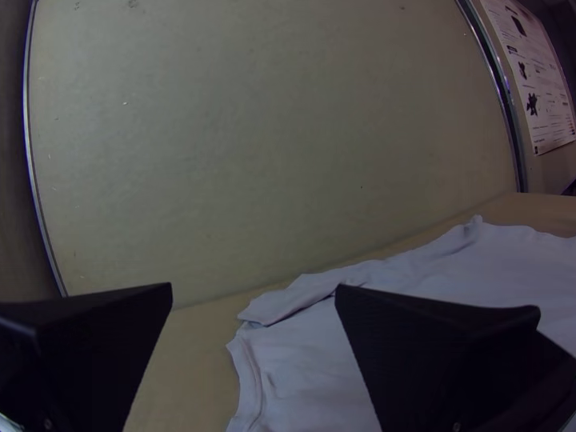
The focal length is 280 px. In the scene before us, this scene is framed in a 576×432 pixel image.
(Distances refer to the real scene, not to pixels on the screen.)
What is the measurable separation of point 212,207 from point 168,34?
41.2 cm

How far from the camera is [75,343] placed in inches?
1.66

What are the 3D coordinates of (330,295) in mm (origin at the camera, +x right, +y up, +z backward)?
(69, -126, -426)

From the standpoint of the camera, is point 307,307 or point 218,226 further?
point 218,226

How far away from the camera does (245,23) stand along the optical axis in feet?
1.694

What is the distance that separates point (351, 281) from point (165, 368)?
32.1 cm

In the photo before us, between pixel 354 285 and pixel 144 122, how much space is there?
50.7 cm

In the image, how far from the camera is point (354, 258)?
0.617 meters

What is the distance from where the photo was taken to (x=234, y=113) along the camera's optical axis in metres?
0.536

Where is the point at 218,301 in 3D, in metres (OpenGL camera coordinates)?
(-0.125, -0.156, -0.476)

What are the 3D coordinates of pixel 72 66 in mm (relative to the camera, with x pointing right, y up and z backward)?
(-481, 354, -419)

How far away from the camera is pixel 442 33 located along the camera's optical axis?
25.98 inches

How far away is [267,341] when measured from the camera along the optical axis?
0.329m

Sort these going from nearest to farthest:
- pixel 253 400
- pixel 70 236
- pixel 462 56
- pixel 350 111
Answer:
1. pixel 253 400
2. pixel 70 236
3. pixel 350 111
4. pixel 462 56

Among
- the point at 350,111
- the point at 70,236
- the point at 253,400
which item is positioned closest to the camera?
the point at 253,400

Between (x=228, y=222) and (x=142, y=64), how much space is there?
40.1 centimetres

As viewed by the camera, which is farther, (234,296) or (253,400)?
(234,296)

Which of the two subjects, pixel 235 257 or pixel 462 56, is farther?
pixel 462 56

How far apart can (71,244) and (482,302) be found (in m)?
0.753

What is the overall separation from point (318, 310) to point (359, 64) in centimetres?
56.8

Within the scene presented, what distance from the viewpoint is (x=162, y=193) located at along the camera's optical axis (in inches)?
20.30

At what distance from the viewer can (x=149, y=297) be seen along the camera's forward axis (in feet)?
0.256

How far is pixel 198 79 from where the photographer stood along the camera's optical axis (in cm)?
50.8
